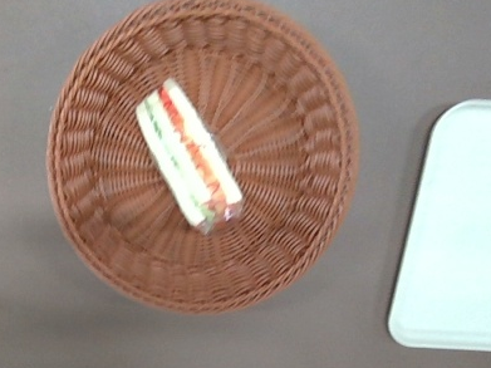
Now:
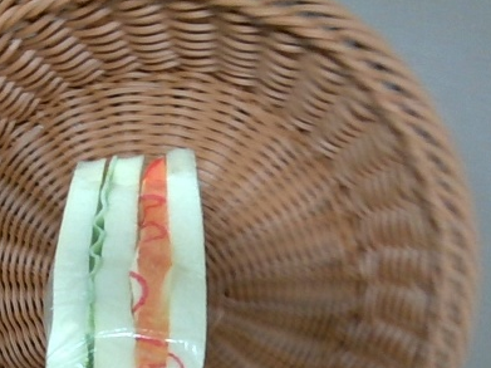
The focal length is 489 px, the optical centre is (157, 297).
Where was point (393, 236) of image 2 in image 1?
[303, 87]
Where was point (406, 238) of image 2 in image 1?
[308, 84]
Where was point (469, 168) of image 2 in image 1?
[330, 38]
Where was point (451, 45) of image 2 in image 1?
out of view
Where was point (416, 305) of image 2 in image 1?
[326, 114]
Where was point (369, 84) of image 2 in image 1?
[259, 23]
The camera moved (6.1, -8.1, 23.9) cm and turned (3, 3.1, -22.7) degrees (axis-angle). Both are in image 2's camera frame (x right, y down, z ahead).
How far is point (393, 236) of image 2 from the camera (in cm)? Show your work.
In image 1: (303, 87)
Lens distortion: small
Corrected for the turn = (303, 87) rotated by (-3, -3.1, 22.7) degrees = (335, 184)
Disparity in x = 335 - 393 = -58 px
Pixels from centre = 335 - 157 = 178 px
Depth = (focal length * move right - pixels from centre * move ahead) / disparity = (489 * 6.1 - 178 * 23.9) / (-58) = (2982.9 - 4254.2) / (-58) = -1271.3 / (-58) = 21.9 cm
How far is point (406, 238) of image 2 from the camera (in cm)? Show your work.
In image 1: (308, 84)
Lens distortion: small
Corrected for the turn = (308, 84) rotated by (-3, -3.1, 22.7) degrees = (340, 183)
Disparity in x = 340 - 406 = -66 px
Pixels from centre = 340 - 157 = 183 px
Depth = (focal length * move right - pixels from centre * move ahead) / disparity = (489 * 6.1 - 183 * 23.9) / (-66) = (2982.9 - 4373.7) / (-66) = -1390.8 / (-66) = 21.1 cm
